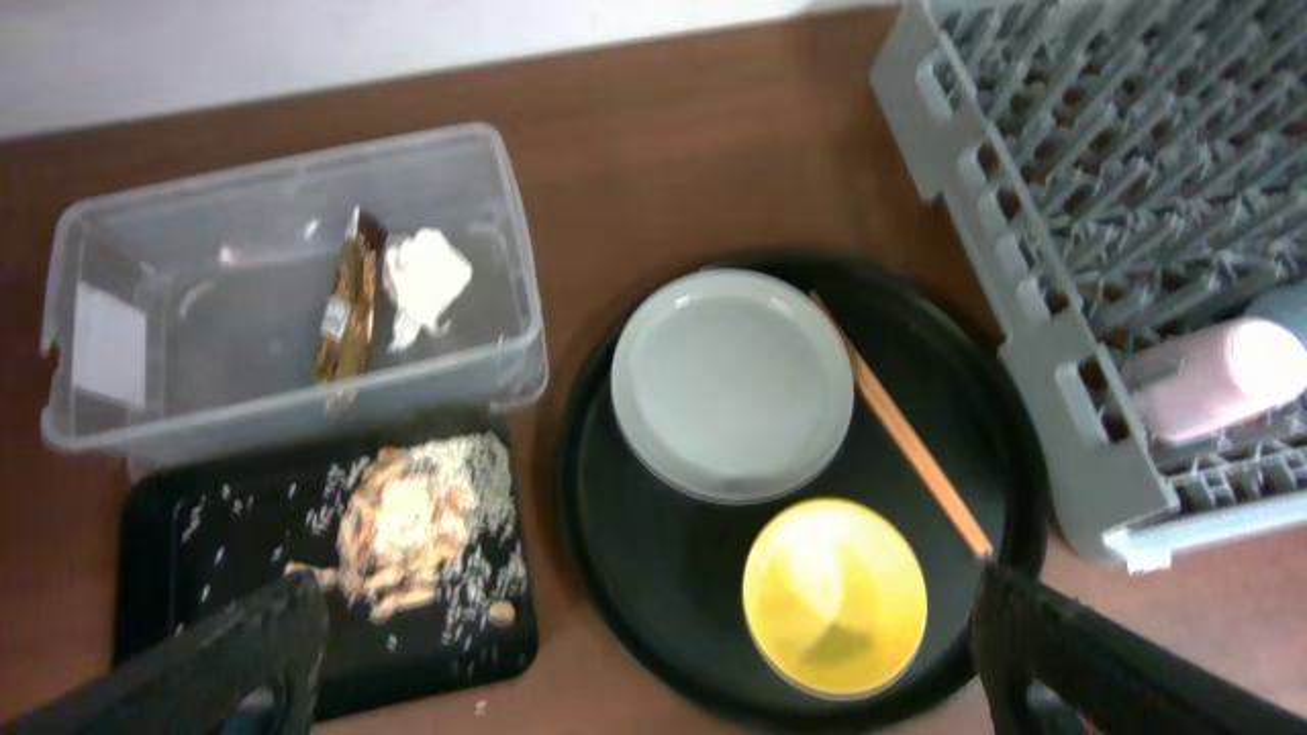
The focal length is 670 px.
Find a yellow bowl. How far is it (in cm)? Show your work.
Pixel: (832, 570)
Edge pixels: (744, 599), (926, 599)
Span in pixels = 926 - 744 = 182 px
Real span: about 11.9 cm
Depth = focal length * real span / span in pixels = 670 * 11.9 / 182 = 43.8 cm
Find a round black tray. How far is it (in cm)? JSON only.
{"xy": [656, 542], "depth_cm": 49.2}
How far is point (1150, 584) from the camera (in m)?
0.490
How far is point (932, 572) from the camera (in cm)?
48.9
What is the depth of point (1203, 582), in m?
0.491
